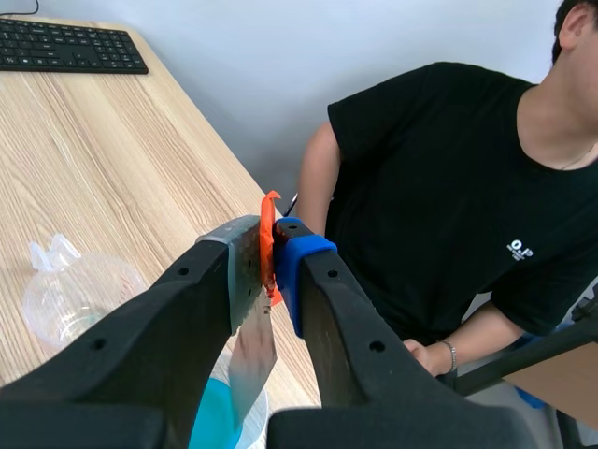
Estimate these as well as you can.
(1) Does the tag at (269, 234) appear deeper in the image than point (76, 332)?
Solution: no
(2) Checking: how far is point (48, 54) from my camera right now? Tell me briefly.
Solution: Its depth is about 23.0 inches.
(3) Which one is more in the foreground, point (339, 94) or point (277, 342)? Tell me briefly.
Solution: Should be point (277, 342).
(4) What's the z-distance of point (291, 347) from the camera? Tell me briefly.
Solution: About 18.6 inches.
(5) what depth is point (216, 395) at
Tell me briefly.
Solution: Approximately 14.7 inches.
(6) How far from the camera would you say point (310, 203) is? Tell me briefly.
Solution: About 30.0 inches from the camera.
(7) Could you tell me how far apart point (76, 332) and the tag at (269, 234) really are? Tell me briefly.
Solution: About 14.0 inches apart.
